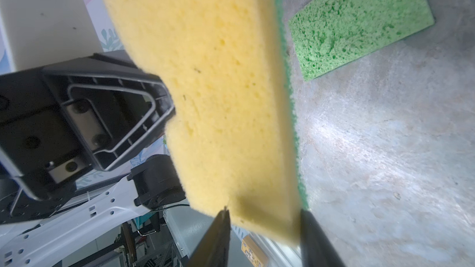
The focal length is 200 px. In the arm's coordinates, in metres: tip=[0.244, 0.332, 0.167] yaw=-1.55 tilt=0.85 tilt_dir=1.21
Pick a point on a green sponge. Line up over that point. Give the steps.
Green sponge: pixel (371, 9)
Where the gripper would land: (264, 220)
Gap right in the image ≈ -0.005 m (measured in the arm's xy plane; from this camera angle, the point appears right of the landing spot)
Gap up in the image ≈ 0.115 m
Image right, in the arm's axes = (cos(yaw), sin(yaw)) = (cos(-1.55), sin(-1.55)) = (0.021, -1.000)
Image up, in the arm's axes = (-sin(yaw), cos(yaw)) = (1.000, 0.021)
Move = gap right · image right + gap up · image up = -0.005 · (0.021, -1.000) + 0.115 · (1.000, 0.021) = (0.115, 0.007) m
Goal = tip + move = (0.244, 0.332) + (0.115, 0.007) = (0.359, 0.339) m
Length of the move = √(0.115² + 0.007²) = 0.115 m
Lined up to begin with (within 0.02 m)? 0.115 ≥ 0.02, so no
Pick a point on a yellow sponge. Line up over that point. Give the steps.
Yellow sponge: pixel (191, 8)
Where the gripper would land: (264, 220)
Gap right in the image ≈ -0.006 m
Gap up in the image ≈ 0.086 m
Image right, in the arm's axes = (cos(yaw), sin(yaw)) = (cos(-1.55), sin(-1.55)) = (0.021, -1.000)
Image up, in the arm's axes = (-sin(yaw), cos(yaw)) = (1.000, 0.021)
Move = gap right · image right + gap up · image up = -0.006 · (0.021, -1.000) + 0.086 · (1.000, 0.021) = (0.086, 0.008) m
Goal = tip + move = (0.244, 0.332) + (0.086, 0.008) = (0.330, 0.340) m
Length of the move = √(0.086² + 0.008²) = 0.086 m
Lined up to begin with (within 0.02 m)? 0.086 ≥ 0.02, so no
